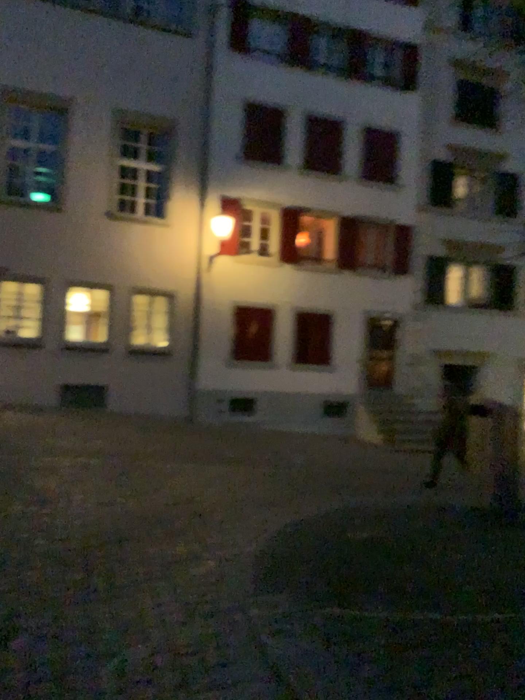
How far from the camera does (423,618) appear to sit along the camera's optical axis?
304 centimetres

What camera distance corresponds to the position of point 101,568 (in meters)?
3.64

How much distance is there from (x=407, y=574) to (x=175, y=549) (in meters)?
1.59

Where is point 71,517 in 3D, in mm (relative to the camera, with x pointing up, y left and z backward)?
(-1363, 1488, -4594)

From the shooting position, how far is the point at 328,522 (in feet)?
15.6

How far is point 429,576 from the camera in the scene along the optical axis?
3744 millimetres

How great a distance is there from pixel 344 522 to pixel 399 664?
93.2 inches

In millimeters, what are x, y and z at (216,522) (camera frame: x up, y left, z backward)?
(-1485, 375, -4852)

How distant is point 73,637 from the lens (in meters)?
2.73

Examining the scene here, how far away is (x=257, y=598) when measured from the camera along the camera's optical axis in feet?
10.6

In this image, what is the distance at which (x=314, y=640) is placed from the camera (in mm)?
2666

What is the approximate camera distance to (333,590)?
11.0ft

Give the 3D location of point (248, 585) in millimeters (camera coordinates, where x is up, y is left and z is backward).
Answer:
(-1438, 75, -3482)

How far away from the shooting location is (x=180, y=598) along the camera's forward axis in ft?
10.7
